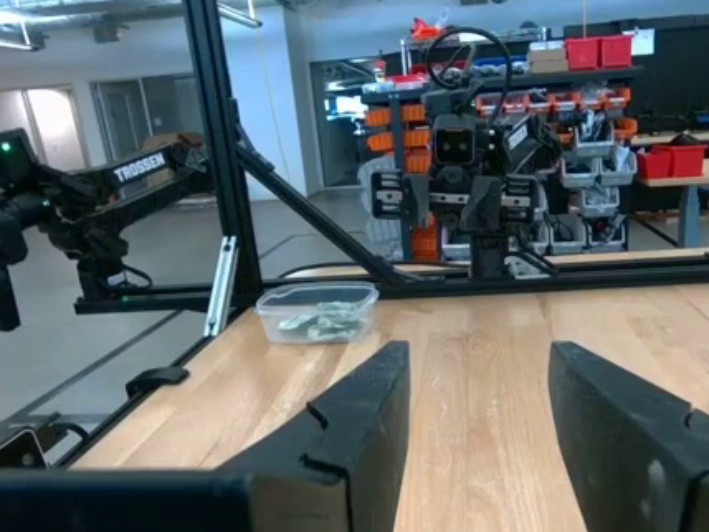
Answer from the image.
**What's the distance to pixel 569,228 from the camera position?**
I'd say 201.3 centimeters.

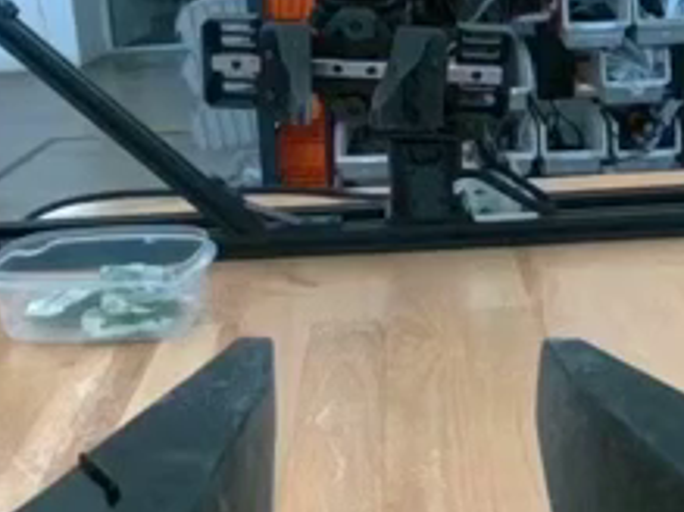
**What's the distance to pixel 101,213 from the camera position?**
I'd say 81.3 centimeters.

